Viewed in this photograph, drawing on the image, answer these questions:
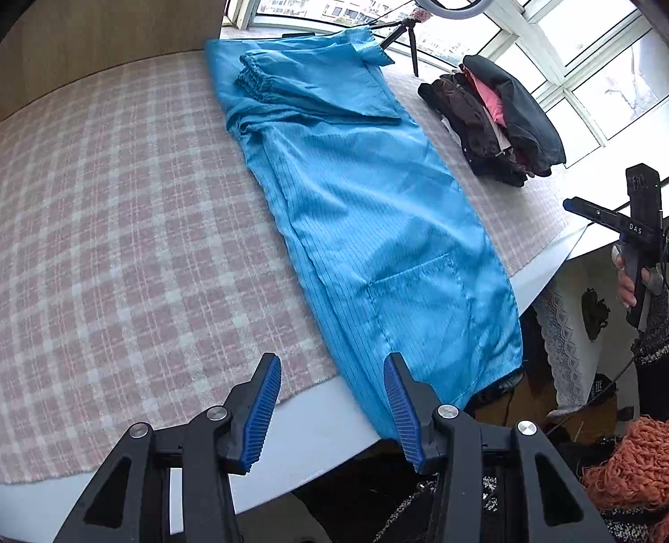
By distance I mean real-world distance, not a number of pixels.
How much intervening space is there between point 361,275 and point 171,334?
173 millimetres

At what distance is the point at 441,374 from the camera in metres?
0.259

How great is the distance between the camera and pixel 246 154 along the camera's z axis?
10.41 inches

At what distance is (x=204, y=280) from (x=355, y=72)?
0.419 meters

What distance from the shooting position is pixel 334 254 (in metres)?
0.252

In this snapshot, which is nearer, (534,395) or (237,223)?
(237,223)

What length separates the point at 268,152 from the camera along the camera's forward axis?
0.263 metres

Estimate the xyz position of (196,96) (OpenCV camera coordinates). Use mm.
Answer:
(-179, -233, 275)

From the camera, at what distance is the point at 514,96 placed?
1.157 ft

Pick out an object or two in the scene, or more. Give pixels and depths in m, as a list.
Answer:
- pink-and-white checked tablecloth (113, 216): 0.191 m
- elastic-cuffed sleeve (301, 89): 0.295 m
- long sky-blue pinstriped work coat (373, 216): 0.297 m

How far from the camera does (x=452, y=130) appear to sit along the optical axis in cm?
48.3

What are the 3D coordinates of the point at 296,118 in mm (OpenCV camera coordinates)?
(-47, -190, 302)

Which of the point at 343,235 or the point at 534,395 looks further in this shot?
the point at 534,395

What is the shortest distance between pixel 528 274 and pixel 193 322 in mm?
543

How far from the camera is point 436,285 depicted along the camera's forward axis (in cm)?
29.7

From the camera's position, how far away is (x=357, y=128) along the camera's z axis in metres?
0.340

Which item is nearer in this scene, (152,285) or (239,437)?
(239,437)

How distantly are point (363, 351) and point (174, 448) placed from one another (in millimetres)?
187
